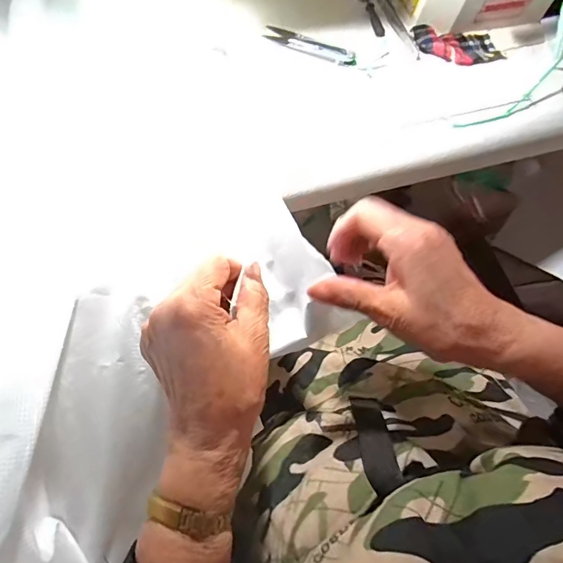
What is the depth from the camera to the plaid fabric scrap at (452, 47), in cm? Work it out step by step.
Edges: (414, 43), (504, 55)
Actual size parallel to the image plane ≈ 9.2 cm
Size in pixels = √((504 - 414)² + (55 - 43)²) = 91 px
Focal length ≈ 420 px
Distance = focal length × actual size / size in pixels = 420 × 9.2 / 91 = 42.5 cm
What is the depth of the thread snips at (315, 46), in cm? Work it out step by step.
Edges: (264, 34), (356, 64)
Actual size parallel to the image plane ≈ 9.8 cm
Size in pixels = √((356 - 264)² + (64 - 34)²) = 97 px
Distance = focal length × actual size / size in pixels = 420 × 9.8 / 97 = 42.4 cm
